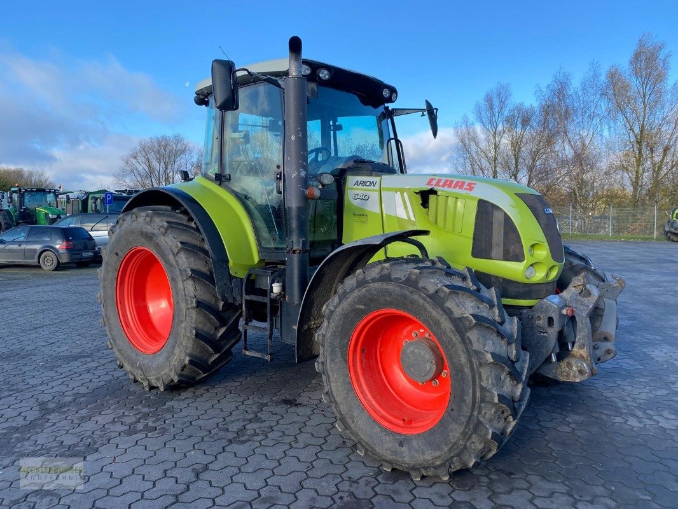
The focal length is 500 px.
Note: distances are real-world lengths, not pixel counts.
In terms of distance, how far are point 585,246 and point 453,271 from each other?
2155cm

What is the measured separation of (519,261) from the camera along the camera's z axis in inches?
130

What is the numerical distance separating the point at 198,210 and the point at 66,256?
40.8 ft

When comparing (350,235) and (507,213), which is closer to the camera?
(507,213)

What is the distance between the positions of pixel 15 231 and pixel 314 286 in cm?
1542

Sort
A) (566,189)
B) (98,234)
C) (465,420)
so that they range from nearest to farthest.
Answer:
(465,420) < (98,234) < (566,189)

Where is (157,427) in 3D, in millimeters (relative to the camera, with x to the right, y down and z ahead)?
(-1319, 1259, 3639)

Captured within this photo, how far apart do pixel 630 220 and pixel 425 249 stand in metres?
27.8

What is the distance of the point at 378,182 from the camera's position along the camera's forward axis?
3941mm

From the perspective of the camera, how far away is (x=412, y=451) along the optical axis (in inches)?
110

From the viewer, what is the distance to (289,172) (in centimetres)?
373

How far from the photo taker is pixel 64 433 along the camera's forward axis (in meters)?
3.56

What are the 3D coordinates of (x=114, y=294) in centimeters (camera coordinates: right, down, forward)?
(-210, 38, 468)

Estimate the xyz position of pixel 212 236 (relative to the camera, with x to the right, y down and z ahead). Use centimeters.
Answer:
(-102, -15, 405)

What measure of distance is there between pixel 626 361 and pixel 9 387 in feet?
19.6

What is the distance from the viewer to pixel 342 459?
315 cm

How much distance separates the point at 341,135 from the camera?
4387 mm

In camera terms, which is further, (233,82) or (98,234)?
(98,234)

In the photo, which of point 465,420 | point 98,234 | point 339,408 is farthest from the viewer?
point 98,234

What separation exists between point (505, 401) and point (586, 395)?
2163 mm

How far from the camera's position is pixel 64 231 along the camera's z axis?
14.9 m

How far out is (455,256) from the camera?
354 centimetres

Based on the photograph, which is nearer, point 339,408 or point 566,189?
point 339,408
